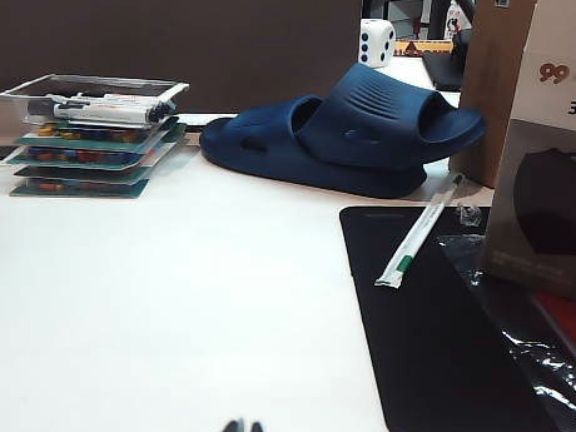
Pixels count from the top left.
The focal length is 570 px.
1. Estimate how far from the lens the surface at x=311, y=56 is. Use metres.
0.736 m
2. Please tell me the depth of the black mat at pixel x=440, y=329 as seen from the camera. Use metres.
0.381 m
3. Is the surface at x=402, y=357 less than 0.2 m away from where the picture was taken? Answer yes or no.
no
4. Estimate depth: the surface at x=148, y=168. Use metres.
0.618 m
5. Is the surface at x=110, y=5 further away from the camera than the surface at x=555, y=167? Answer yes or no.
yes
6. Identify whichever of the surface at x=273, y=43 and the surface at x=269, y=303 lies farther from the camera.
the surface at x=273, y=43
